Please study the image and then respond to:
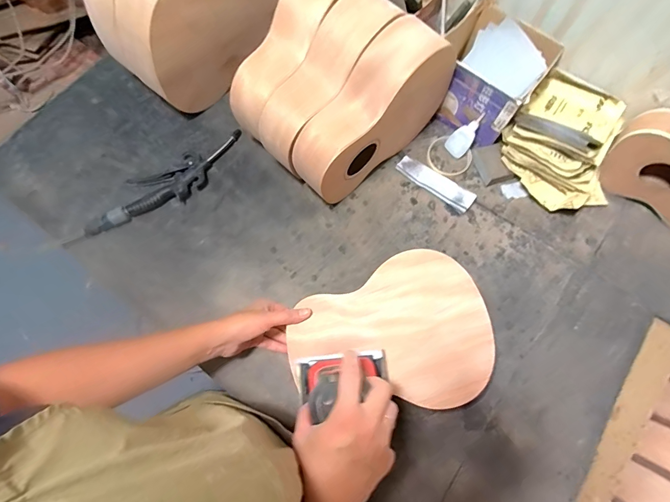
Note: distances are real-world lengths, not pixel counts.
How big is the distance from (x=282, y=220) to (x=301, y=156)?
0.512ft

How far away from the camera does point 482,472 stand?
550mm

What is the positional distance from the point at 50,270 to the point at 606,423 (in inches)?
77.84

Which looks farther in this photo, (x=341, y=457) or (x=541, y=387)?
(x=541, y=387)

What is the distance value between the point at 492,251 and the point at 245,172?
1.574 feet

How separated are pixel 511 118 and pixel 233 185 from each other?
51.3 centimetres

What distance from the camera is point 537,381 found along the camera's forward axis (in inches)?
23.11

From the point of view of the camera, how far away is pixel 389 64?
0.514 m

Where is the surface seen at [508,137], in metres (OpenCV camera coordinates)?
(0.312, -0.204, 0.656)

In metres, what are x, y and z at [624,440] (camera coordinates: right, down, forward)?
(0.449, 0.294, 0.561)

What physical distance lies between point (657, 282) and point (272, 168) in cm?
70.9

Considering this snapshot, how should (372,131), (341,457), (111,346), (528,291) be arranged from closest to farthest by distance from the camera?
(341,457), (111,346), (372,131), (528,291)

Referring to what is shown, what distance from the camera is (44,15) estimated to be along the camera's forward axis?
57.63 inches

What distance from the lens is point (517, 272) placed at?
642mm

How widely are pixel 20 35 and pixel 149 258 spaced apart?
1432mm

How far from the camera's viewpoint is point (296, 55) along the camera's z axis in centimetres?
56.4

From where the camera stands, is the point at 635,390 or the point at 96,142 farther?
the point at 96,142

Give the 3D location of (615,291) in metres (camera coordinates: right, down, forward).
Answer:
(0.479, 0.069, 0.619)

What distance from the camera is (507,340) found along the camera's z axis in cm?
60.8

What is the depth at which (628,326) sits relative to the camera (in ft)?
1.983

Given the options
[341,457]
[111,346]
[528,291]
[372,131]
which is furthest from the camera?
[528,291]

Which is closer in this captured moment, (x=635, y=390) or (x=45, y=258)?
(x=635, y=390)

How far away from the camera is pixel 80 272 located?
1671mm
